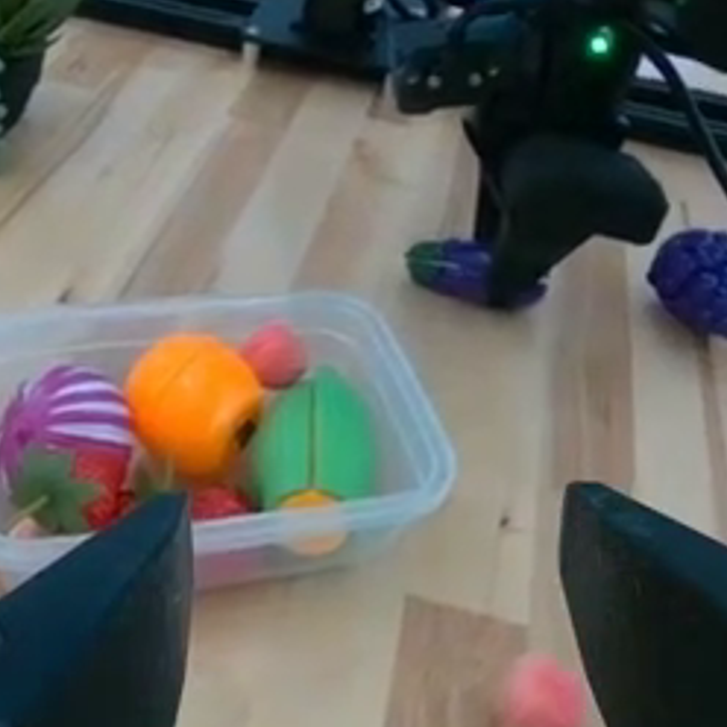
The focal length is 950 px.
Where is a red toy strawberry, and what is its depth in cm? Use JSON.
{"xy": [71, 482], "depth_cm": 31.2}
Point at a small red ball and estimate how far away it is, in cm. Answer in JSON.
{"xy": [546, 693], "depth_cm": 30.7}
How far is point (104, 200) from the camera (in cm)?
54.1
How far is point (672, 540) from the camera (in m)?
0.089
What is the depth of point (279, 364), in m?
0.389
